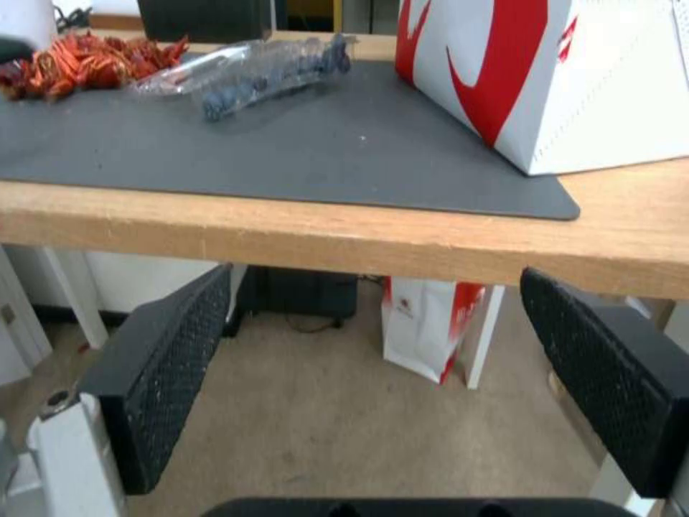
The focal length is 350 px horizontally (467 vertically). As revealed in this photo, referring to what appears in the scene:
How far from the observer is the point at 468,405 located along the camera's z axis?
3.642 ft

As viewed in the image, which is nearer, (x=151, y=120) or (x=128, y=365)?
(x=128, y=365)

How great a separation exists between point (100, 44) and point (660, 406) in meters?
0.612

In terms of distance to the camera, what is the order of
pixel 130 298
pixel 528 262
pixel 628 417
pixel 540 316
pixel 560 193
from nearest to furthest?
pixel 628 417 → pixel 540 316 → pixel 528 262 → pixel 560 193 → pixel 130 298

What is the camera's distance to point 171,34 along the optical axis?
0.642 m

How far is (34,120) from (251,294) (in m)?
0.977

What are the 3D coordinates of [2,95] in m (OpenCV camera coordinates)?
(-0.389, -0.144, 0.390)

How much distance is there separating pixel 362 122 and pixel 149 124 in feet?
0.704

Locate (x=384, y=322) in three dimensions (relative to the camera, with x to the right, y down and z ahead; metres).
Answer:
(0.127, 0.148, 1.154)

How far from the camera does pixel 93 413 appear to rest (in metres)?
0.066

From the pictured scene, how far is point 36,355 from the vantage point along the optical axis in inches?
45.98

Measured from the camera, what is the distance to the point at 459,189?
0.267 metres

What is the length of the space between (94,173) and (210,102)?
11.7 centimetres

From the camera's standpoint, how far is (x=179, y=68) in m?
0.405

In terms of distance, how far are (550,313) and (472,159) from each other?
222 mm

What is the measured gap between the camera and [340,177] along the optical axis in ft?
0.905

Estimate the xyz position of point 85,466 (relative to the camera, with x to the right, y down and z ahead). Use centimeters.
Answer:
(-4.6, 2.7, 6.1)

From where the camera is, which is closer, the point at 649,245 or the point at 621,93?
the point at 649,245

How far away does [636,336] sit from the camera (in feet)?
0.265

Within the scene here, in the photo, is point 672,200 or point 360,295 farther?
point 360,295

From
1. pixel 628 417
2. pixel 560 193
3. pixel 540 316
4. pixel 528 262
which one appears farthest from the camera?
pixel 560 193

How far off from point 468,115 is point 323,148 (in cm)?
14.7

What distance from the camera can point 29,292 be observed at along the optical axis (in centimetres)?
124.4
